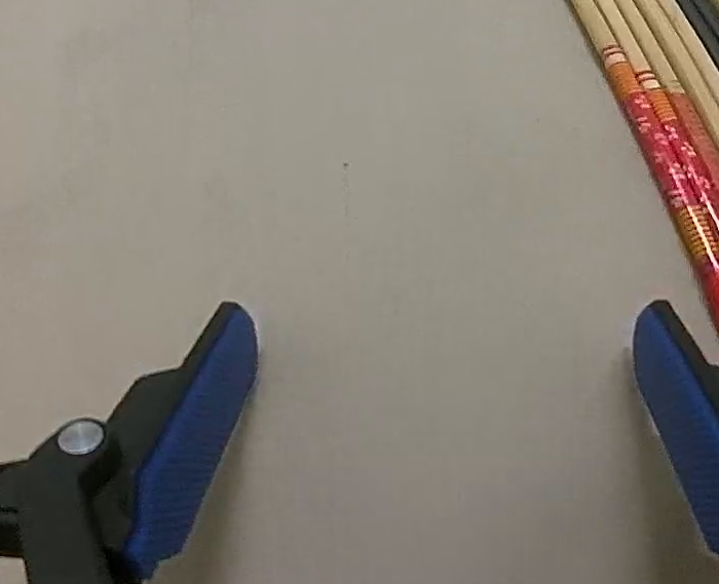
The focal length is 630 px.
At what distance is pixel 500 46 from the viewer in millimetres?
158

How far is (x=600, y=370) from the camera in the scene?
0.12m

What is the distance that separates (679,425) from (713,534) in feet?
0.07

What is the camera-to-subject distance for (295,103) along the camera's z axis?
6.09 inches

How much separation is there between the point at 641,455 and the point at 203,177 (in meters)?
0.11

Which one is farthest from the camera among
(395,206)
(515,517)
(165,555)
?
(395,206)

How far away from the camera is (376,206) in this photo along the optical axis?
0.14m

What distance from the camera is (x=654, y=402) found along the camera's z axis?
0.10 m

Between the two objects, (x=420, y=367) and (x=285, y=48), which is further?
(x=285, y=48)

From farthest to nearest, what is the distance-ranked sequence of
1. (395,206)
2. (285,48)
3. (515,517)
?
(285,48) → (395,206) → (515,517)

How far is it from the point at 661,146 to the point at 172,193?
119mm

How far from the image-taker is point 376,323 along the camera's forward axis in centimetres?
12.8

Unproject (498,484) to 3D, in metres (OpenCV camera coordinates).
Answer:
(0.024, 0.037, 0.112)

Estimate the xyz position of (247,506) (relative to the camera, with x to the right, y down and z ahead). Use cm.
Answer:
(-2.2, 4.1, 11.4)

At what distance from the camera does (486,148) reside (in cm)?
14.4

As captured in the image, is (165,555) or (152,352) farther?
(152,352)

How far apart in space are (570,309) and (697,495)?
0.05m

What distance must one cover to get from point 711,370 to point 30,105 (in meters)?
0.18

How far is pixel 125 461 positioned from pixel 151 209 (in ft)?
0.25

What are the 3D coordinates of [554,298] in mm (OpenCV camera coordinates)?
(40, 2, 127)

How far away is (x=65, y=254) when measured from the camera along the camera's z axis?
0.14 metres

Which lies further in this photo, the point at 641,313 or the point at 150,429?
the point at 641,313

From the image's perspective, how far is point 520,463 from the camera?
0.11 metres
